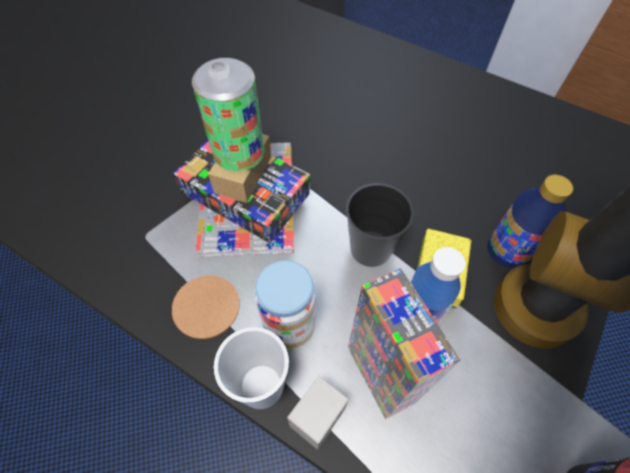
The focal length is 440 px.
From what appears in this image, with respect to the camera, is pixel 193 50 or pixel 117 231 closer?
pixel 117 231

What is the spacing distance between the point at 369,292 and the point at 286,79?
54.5 centimetres

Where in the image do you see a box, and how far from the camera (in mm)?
[264,202], 580 mm

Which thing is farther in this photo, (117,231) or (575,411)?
(117,231)

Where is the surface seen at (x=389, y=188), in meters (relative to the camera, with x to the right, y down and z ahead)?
(0.094, -0.060, 0.551)

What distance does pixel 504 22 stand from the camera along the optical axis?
2.272 metres

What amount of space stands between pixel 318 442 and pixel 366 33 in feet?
2.481

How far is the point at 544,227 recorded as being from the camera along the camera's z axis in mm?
511

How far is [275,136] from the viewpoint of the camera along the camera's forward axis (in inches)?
28.49

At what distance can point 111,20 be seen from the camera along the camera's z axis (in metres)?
0.886

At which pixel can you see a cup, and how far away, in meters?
(377, 220), 0.600 meters

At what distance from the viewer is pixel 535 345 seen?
0.535 metres

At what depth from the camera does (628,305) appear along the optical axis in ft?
1.387

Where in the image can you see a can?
(230, 115)

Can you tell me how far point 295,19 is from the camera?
0.892 meters

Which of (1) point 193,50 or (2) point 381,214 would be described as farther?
(1) point 193,50

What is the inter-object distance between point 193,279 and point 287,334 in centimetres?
17.3

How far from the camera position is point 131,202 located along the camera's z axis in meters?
0.653

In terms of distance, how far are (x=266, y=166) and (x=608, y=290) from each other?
426 millimetres

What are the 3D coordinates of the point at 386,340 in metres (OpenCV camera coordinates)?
(0.062, 0.090, 0.377)
